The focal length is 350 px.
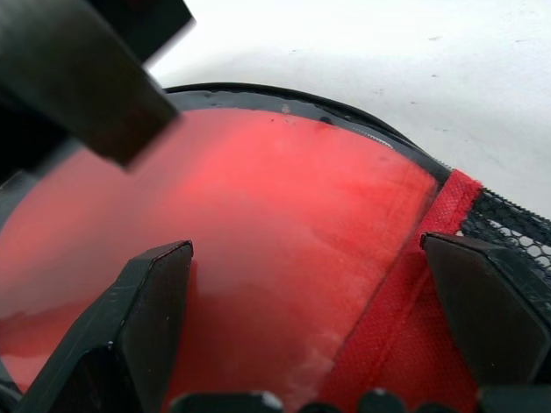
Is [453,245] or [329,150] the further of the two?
[329,150]

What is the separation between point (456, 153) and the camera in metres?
0.15

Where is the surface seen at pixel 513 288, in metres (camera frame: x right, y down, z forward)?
(0.045, 0.016, 0.065)

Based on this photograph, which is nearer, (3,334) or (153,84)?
(153,84)

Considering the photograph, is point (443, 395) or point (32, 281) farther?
point (32, 281)

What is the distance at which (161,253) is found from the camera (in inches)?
3.26

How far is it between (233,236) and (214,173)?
1.15 inches

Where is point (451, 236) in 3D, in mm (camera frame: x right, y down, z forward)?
(47, 8, 92)

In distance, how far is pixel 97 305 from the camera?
2.54 inches

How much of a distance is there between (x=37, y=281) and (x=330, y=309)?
9.1 cm

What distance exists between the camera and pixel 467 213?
11.1 cm

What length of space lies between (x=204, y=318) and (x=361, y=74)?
0.16 m

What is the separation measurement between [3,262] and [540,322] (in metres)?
0.14

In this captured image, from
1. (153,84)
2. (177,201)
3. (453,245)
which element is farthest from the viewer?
(177,201)

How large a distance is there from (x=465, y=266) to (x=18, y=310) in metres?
0.12

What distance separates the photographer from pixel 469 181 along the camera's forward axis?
117 millimetres

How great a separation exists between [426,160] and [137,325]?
11.2 cm

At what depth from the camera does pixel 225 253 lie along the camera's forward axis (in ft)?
0.35

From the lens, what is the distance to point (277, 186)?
0.12m

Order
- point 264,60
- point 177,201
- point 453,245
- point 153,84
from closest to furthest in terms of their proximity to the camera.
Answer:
point 153,84 → point 453,245 → point 177,201 → point 264,60

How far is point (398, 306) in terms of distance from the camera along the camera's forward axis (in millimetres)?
95

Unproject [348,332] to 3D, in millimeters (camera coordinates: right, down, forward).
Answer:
(20, 34, 92)

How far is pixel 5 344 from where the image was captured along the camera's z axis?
0.10 m
